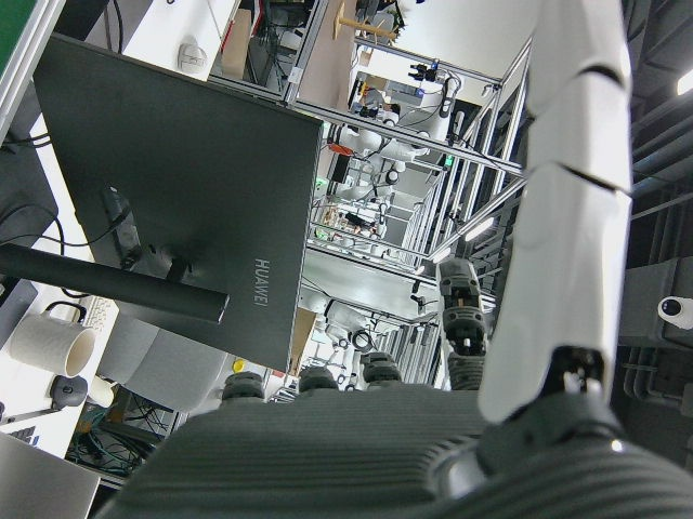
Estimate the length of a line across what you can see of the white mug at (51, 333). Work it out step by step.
True size ≈ 12.6 cm
Endpoints: (19, 322), (93, 348)
Size in pixels = sqrt((93 - 19)^2 + (348 - 322)^2) = 78 px
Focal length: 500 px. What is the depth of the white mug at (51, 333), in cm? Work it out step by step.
Depth = focal length * true size / size in pixels = 500 * 12.6 / 78 = 80.8 cm
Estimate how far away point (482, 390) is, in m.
0.101
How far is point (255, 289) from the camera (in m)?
0.694
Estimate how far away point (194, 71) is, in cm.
109.7
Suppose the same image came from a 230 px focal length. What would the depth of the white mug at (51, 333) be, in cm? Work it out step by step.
Depth = focal length * true size / size in pixels = 230 * 12.6 / 78 = 37.2 cm
